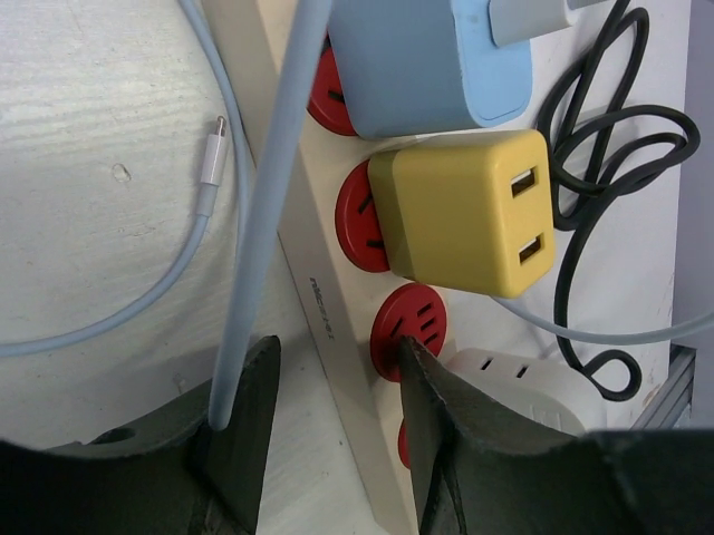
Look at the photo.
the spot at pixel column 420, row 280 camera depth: 127 mm
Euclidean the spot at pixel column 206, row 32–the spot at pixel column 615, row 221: 309 mm
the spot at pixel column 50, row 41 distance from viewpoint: 103 mm
